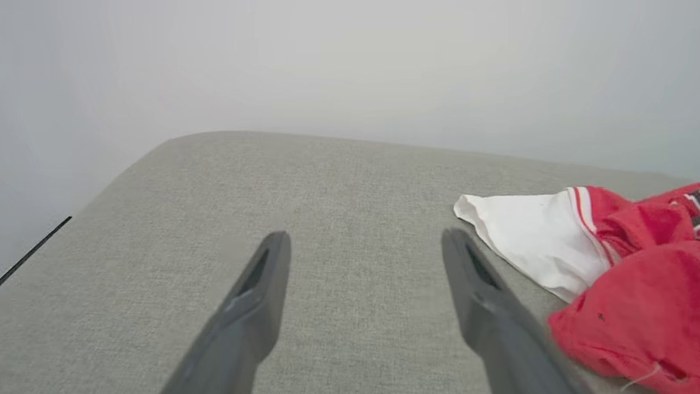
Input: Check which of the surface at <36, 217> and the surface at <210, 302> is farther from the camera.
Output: The surface at <36, 217>.
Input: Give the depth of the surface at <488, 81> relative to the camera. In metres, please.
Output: About 0.571 metres.
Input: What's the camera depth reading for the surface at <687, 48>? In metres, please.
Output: About 0.524 metres.
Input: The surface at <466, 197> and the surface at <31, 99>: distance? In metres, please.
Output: About 0.729 metres.
